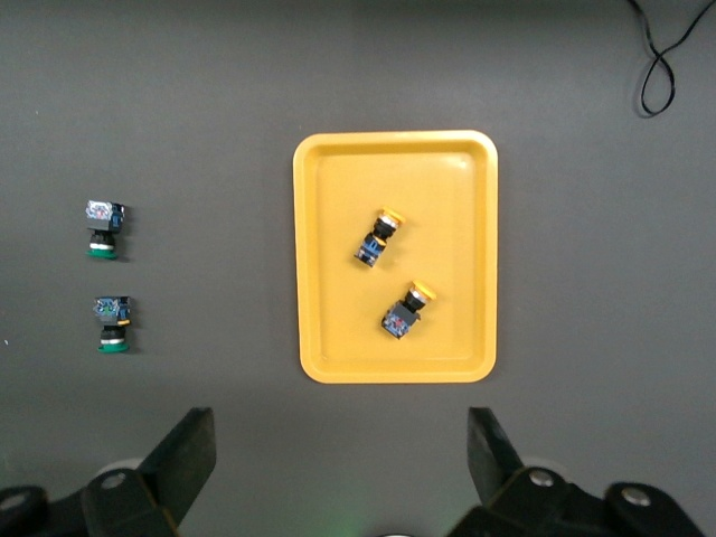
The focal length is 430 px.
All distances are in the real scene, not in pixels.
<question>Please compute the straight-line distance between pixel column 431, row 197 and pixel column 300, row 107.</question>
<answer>215 mm.</answer>
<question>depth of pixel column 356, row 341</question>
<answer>613 mm.</answer>
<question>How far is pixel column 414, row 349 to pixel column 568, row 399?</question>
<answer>229 mm.</answer>
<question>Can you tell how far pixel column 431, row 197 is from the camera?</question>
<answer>587 mm.</answer>
